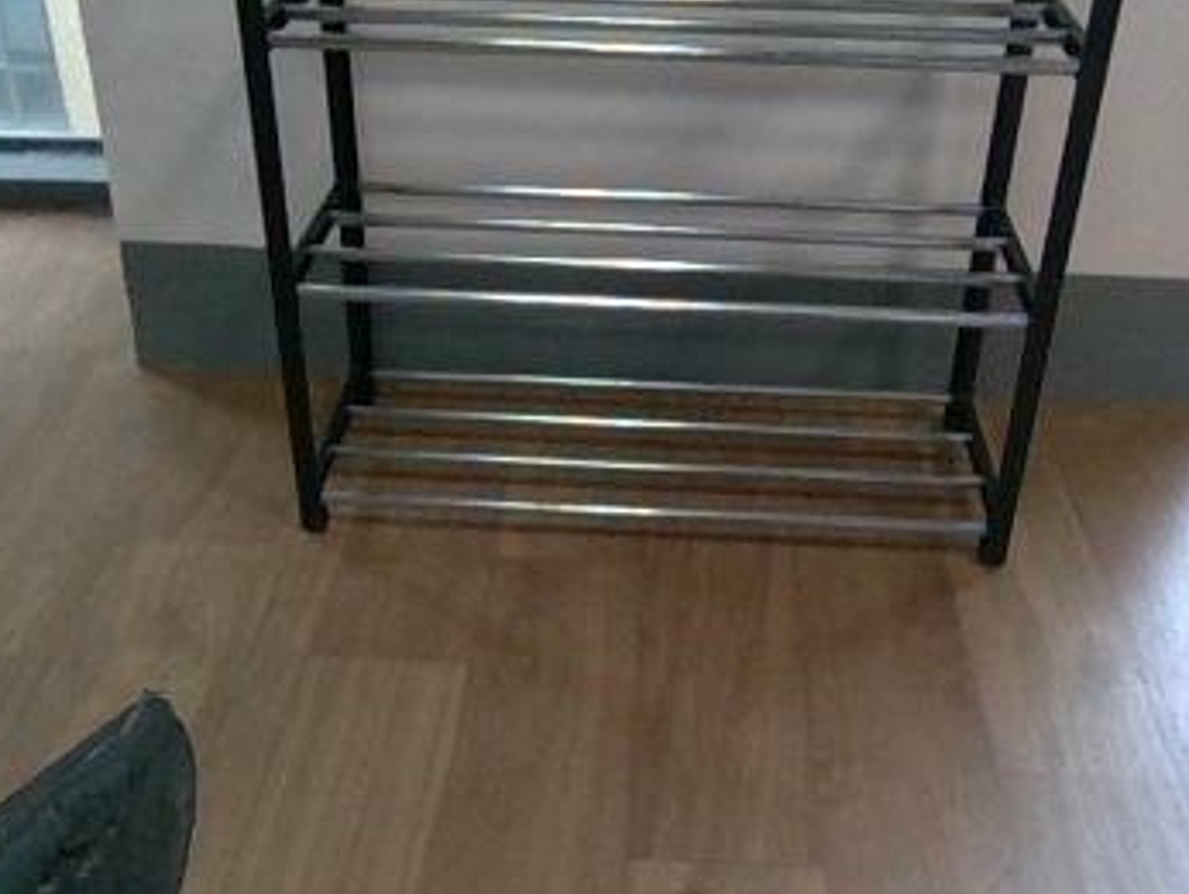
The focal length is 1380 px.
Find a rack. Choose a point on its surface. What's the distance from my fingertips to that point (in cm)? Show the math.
Where the fingertips would meet: pixel (735, 746), depth ≈ 10.2 cm
Rack: pixel (582, 445), depth ≈ 107.0 cm
Ahead = object depth - fingertip depth = 107.0 - 10.2 = 96.8 cm
Right of the fingertips ≈ -3.4 cm
Down from the fingertips ≈ -3.1 cm
Distance = √(ahead² + right² + down²) = √(96.8² + (-3.4)² + (-3.1)²) = 96.9 cm
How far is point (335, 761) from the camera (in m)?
0.77
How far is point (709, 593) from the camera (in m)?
0.90
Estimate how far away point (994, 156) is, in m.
1.05
